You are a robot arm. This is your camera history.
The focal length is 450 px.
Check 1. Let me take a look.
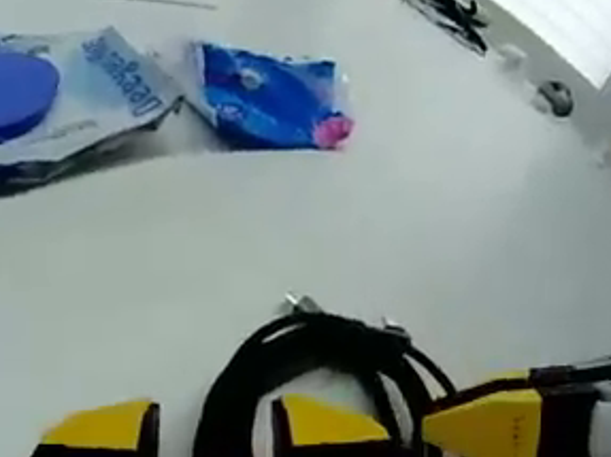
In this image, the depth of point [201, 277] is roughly 18.7 centimetres.
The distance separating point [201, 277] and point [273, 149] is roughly 12.2 centimetres.
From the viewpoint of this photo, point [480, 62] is 110.0 centimetres away.
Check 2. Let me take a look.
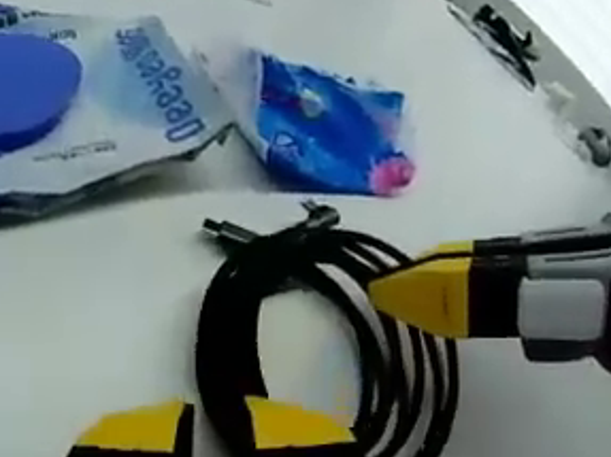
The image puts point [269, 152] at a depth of 20.7 centimetres.
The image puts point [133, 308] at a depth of 14.1 centimetres.
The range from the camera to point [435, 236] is 28.8 centimetres.
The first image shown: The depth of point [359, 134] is 36.3 centimetres.
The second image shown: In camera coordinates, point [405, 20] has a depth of 67.4 centimetres.
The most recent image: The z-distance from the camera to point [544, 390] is 27.0 centimetres.
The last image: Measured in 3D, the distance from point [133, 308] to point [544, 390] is 27.6 centimetres.
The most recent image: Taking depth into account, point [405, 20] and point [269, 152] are 58.8 centimetres apart.
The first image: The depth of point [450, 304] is 26.7 centimetres.
